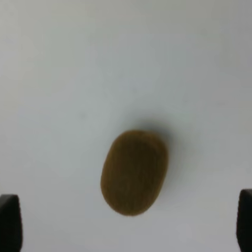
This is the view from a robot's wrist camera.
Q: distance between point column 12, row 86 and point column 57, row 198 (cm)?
12 centimetres
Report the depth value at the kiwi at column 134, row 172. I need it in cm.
25 centimetres
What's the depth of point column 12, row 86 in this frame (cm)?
31 centimetres
